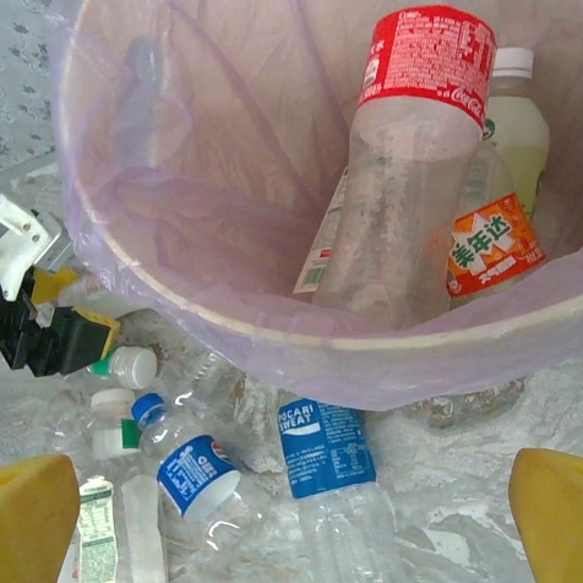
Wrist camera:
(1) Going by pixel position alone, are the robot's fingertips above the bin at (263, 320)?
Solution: no
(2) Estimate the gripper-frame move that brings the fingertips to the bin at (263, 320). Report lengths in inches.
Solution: left: 0, up: 0, forward: 2
